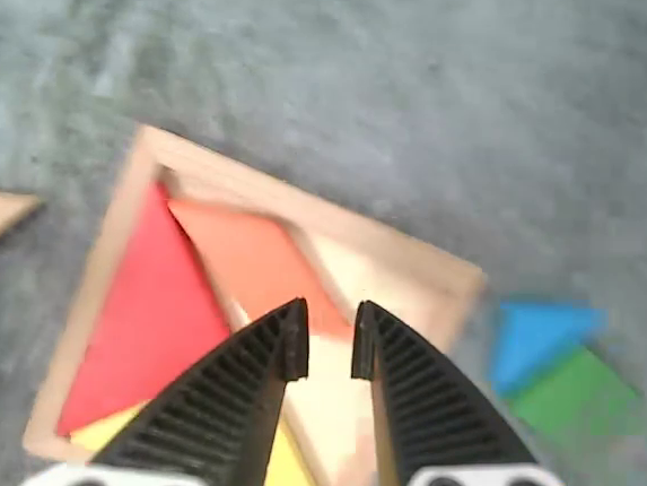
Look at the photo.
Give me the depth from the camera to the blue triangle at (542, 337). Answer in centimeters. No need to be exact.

approximately 18 centimeters

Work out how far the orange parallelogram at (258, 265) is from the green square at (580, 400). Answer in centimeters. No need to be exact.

approximately 13 centimeters

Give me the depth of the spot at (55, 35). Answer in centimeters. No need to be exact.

approximately 16 centimeters

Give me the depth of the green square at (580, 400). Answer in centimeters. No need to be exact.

approximately 18 centimeters

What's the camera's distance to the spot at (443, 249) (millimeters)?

approximately 178 millimeters

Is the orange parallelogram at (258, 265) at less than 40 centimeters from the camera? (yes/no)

yes

